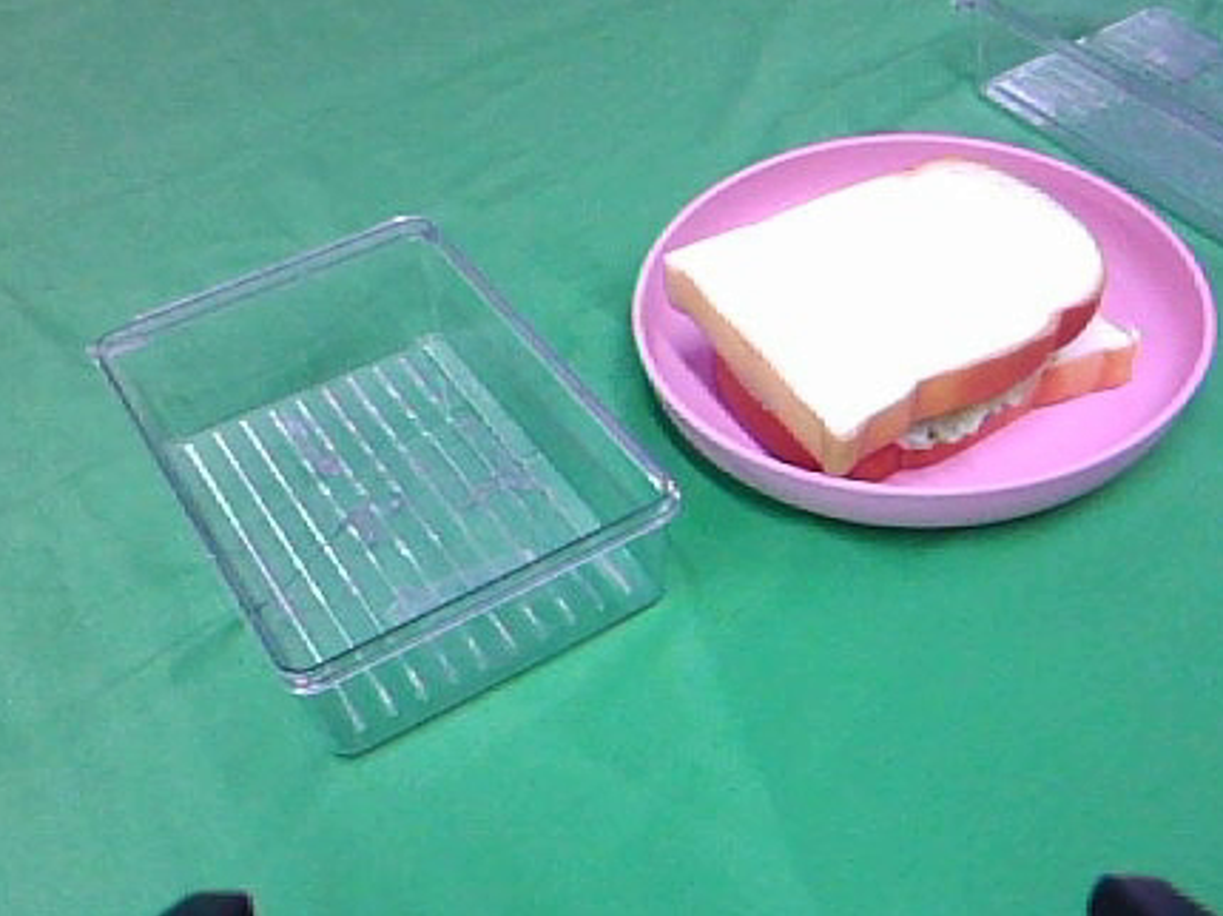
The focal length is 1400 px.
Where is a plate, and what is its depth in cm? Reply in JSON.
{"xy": [1059, 450], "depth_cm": 49.9}
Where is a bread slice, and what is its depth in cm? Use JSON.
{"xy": [903, 300], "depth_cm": 48.9}
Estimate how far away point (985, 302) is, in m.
0.49
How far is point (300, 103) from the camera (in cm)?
69.2
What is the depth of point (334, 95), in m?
0.69
